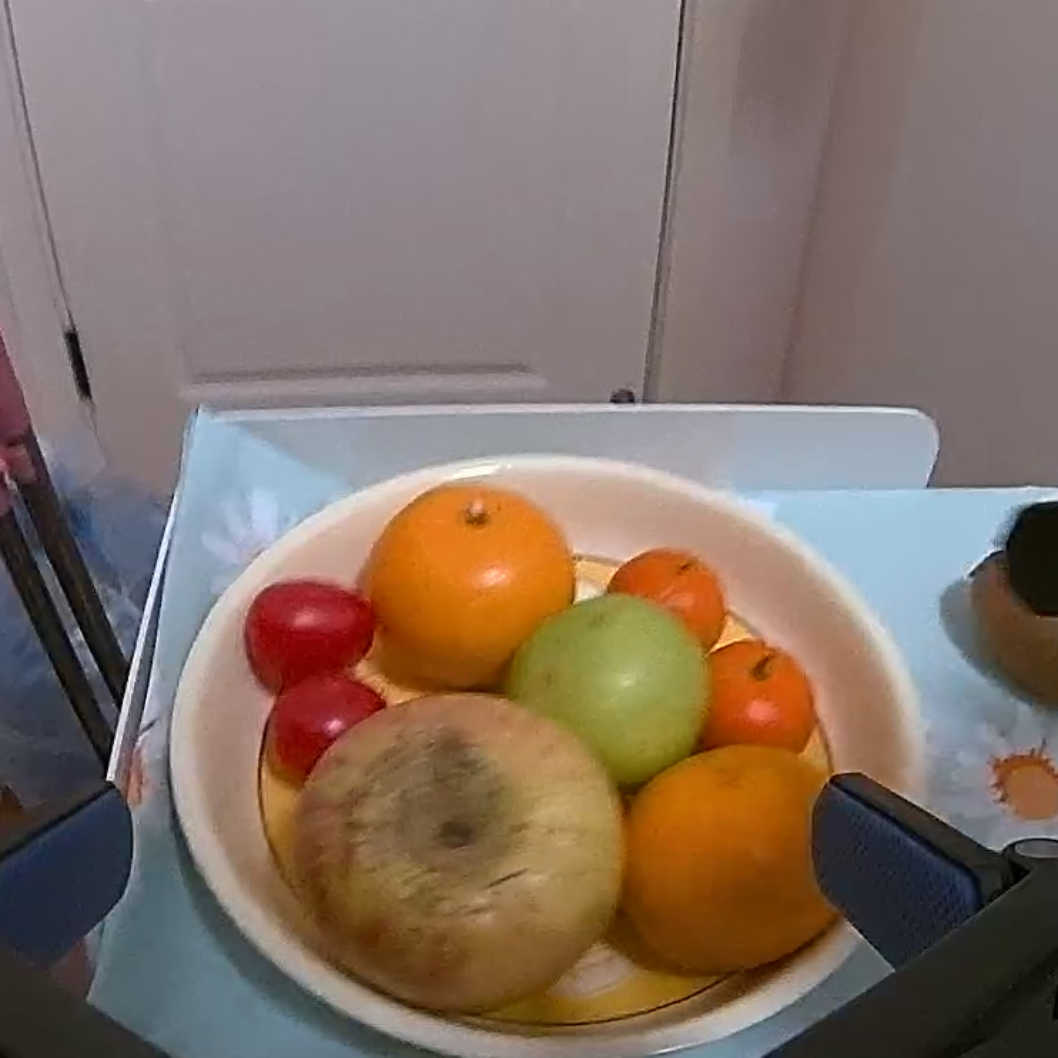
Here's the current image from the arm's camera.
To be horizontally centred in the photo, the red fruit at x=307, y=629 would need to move right.
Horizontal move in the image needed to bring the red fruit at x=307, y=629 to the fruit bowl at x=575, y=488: right.
